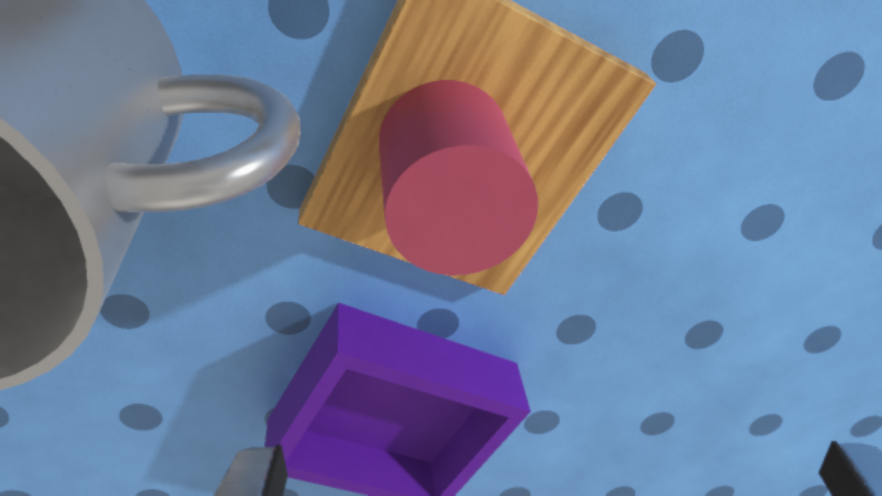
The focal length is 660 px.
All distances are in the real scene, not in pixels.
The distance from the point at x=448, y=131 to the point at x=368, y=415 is 155 millimetres.
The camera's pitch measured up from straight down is 37 deg.
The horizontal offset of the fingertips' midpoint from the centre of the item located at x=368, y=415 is 114 millimetres.
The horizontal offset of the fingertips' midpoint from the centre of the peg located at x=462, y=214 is 14 millimetres.
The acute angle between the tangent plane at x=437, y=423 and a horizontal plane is 0 deg.
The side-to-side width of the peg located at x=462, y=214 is 40 millimetres.
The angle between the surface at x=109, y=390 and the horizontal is 0 deg.
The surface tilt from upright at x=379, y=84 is 90 deg.
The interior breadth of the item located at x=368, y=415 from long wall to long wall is 59 millimetres.
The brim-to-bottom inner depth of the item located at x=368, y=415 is 20 millimetres.
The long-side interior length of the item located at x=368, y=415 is 70 millimetres.
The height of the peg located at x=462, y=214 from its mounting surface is 41 millimetres.
